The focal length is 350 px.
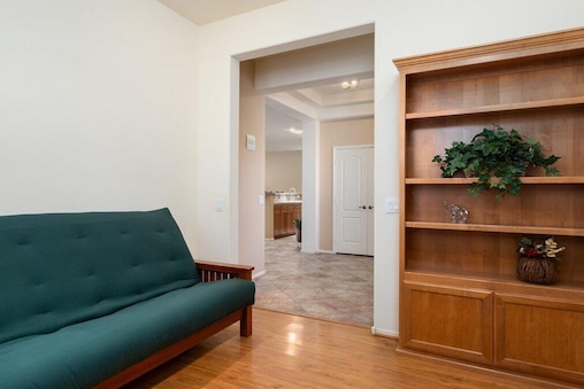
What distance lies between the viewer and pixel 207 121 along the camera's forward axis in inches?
143

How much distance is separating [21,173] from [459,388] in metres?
3.03

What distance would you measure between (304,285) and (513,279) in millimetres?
2452

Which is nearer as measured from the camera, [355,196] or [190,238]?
[190,238]

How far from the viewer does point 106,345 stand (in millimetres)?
1558

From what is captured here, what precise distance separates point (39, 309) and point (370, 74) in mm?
3687

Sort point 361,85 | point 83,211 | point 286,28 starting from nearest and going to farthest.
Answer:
point 83,211 → point 286,28 → point 361,85

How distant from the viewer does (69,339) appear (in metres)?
1.55

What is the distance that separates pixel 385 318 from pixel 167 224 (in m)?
1.95

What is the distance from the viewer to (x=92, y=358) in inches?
58.2

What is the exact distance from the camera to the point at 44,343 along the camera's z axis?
4.93ft

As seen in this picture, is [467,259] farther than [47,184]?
Yes

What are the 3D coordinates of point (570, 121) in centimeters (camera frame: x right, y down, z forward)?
(180, -48, 243)

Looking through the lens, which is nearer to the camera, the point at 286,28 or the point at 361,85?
the point at 286,28

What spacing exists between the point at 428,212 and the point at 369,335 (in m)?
1.10

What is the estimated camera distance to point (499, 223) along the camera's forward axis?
8.46 feet

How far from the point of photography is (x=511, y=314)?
2.30 metres

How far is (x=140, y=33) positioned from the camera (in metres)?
2.99

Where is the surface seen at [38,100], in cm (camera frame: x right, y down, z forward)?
(-171, -63, 221)

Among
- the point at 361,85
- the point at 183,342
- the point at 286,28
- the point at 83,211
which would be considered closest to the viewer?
the point at 183,342

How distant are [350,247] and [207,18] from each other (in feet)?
15.5

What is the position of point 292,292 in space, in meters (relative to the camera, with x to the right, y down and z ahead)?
(-0.01, 1.15, 4.12)

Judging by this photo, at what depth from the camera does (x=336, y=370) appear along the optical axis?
2316mm
